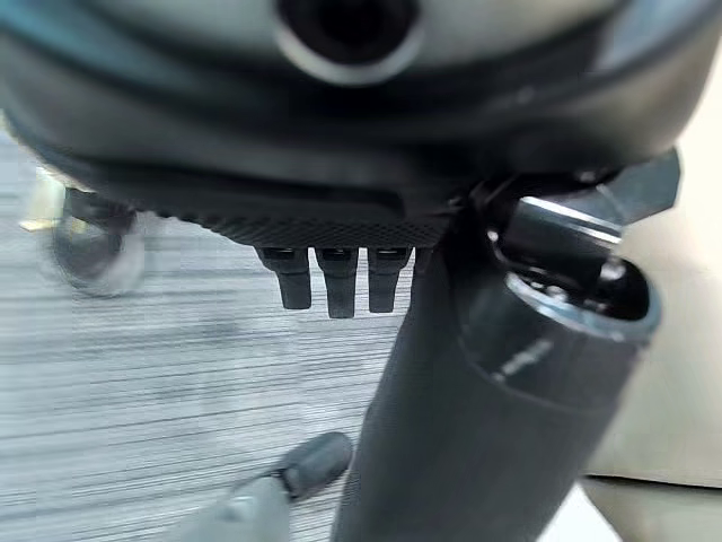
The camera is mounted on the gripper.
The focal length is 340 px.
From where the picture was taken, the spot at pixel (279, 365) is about 56 cm away.
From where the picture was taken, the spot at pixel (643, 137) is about 6 cm away.
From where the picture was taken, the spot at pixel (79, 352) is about 51 cm away.
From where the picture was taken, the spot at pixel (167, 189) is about 6 cm away.
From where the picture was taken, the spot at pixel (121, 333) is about 52 cm away.
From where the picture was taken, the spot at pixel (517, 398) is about 6 cm away.
